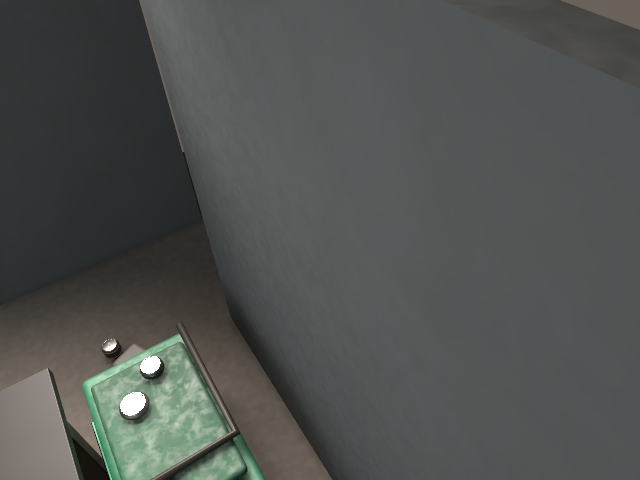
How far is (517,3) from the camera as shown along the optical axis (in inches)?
21.05

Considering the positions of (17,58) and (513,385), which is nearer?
(513,385)

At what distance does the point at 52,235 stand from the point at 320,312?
2.360m

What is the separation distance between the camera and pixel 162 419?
1986mm

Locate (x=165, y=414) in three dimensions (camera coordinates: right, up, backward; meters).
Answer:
(-0.628, -0.709, -2.001)

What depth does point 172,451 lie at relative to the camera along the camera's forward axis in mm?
1897

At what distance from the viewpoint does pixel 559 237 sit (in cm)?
54.5

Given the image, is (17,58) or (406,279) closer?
(406,279)

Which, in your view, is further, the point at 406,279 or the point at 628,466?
the point at 406,279

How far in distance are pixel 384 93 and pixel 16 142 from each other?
2.581 metres

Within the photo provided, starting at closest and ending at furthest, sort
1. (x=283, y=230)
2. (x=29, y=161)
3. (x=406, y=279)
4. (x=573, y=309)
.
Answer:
(x=573, y=309) → (x=406, y=279) → (x=283, y=230) → (x=29, y=161)

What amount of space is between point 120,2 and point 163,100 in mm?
582

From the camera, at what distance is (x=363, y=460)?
170.4cm

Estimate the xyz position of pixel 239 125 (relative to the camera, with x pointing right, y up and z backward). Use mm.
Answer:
(-219, 312, -1340)

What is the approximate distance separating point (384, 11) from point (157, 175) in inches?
111.40

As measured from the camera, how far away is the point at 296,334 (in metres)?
1.775

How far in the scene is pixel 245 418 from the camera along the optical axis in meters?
2.598

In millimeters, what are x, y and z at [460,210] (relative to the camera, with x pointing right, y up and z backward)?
(193, 40, -675)

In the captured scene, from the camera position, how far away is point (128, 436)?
1.943 metres

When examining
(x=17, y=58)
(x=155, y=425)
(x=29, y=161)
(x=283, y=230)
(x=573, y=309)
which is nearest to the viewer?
(x=573, y=309)

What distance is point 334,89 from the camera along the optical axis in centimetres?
82.8

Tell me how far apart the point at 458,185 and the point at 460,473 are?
696 mm

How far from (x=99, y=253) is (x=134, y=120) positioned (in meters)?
0.994
